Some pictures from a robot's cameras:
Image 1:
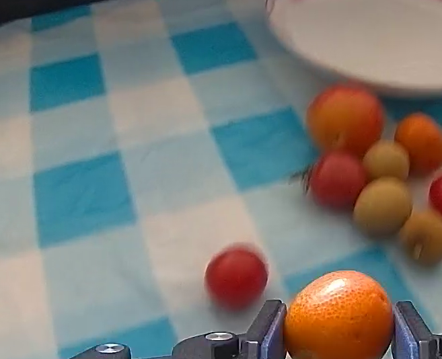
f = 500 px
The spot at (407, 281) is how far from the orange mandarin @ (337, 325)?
The distance separating the orange mandarin @ (337, 325) and the spot at (407, 281) is roughly 115 mm.

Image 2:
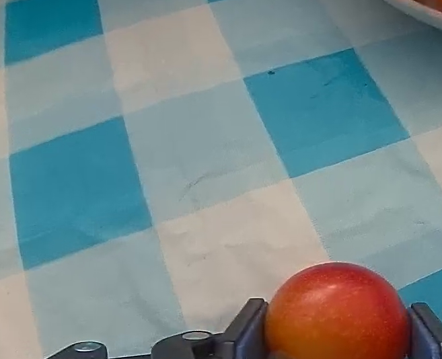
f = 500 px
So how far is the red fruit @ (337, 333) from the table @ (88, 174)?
The 3D distance between the red fruit @ (337, 333) and the table @ (88, 174) comes to 123 mm.

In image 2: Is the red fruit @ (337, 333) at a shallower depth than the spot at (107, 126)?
yes

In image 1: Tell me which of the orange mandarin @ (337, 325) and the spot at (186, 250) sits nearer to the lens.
Between the orange mandarin @ (337, 325) and the spot at (186, 250), the one more in the foreground is the orange mandarin @ (337, 325).

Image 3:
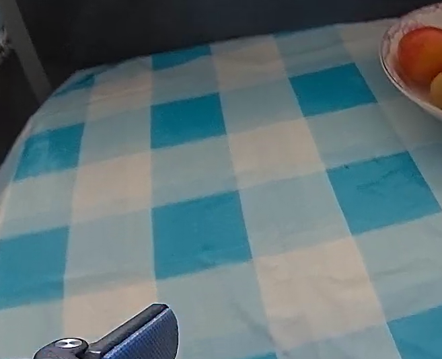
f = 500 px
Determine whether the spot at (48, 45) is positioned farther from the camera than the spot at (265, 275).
yes

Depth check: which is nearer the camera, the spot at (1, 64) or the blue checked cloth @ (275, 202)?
Weighing the spot at (1, 64) against the blue checked cloth @ (275, 202) for camera distance, the nearer is the blue checked cloth @ (275, 202).

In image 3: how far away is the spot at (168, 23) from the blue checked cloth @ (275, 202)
A string stretched from the blue checked cloth @ (275, 202) to the spot at (168, 23) would measure 221 mm.

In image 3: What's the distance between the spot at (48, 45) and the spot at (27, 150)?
The Euclidean distance from the spot at (48, 45) to the spot at (27, 150) measures 123 mm.

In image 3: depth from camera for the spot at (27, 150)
Judging by eye, the spot at (27, 150) is 384 mm from the camera.

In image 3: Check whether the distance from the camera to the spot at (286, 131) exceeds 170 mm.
yes

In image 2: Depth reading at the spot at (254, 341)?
The spot at (254, 341) lies at roughly 124 mm from the camera.

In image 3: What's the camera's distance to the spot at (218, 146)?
From where the picture was taken, the spot at (218, 146) is about 342 mm away.

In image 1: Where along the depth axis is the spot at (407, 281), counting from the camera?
From where the picture was taken, the spot at (407, 281) is about 225 mm away.

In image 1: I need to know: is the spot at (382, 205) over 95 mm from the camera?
yes

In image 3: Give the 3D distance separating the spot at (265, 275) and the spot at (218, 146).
The straight-line distance between the spot at (265, 275) and the spot at (218, 146) is 113 mm.

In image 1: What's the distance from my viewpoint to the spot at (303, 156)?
Along the camera's viewing axis, the spot at (303, 156) is 283 mm out.

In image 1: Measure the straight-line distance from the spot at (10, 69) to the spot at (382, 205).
Straight-line distance, the spot at (10, 69) to the spot at (382, 205): 290 mm.

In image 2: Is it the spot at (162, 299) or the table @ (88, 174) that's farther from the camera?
Of the spot at (162, 299) and the table @ (88, 174), the camera is farther from the table @ (88, 174).

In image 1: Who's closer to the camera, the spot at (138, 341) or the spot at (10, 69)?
Of the spot at (10, 69) and the spot at (138, 341), the one nearer the lens is the spot at (138, 341).

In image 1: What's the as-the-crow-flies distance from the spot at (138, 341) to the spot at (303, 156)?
The segment joining the spot at (138, 341) and the spot at (303, 156) has a length of 138 mm.

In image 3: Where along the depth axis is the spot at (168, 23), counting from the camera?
The camera sees the spot at (168, 23) at a depth of 434 mm.

